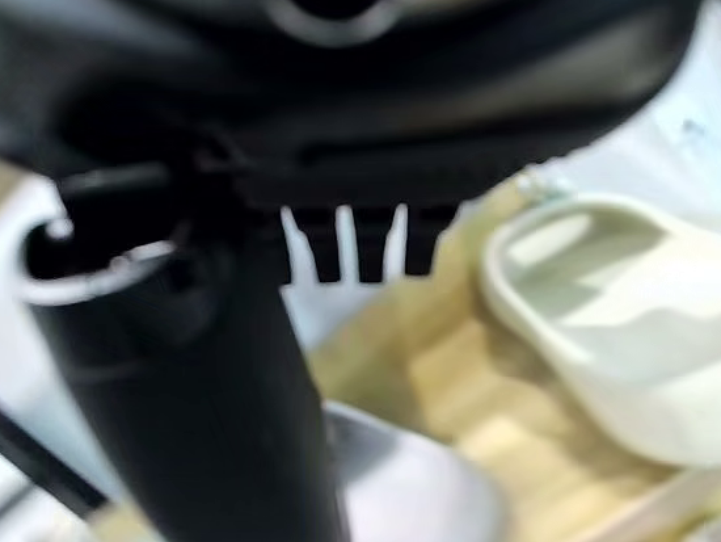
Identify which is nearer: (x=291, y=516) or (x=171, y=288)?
(x=171, y=288)

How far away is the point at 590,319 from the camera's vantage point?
21.7 centimetres

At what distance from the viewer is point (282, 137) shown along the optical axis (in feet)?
0.171

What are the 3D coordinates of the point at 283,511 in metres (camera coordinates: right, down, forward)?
(-0.015, 0.047, 0.075)

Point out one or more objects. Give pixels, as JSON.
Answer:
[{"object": "cream slipper", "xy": [629, 339]}]

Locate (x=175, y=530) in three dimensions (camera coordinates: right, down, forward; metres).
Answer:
(-0.034, 0.048, 0.072)

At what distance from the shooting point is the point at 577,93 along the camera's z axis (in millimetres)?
50

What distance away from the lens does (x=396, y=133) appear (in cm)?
5.3

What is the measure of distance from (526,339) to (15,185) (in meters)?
0.304

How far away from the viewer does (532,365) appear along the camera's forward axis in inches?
9.73

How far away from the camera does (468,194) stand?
0.067 meters

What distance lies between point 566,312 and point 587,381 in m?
0.042

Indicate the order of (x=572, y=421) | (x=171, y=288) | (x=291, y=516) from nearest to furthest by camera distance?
(x=171, y=288), (x=291, y=516), (x=572, y=421)

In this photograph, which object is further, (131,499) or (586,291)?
(586,291)

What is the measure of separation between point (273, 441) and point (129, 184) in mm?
46

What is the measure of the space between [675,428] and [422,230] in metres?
0.147

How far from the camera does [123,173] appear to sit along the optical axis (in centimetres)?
5.3

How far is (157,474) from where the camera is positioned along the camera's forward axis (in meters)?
0.064
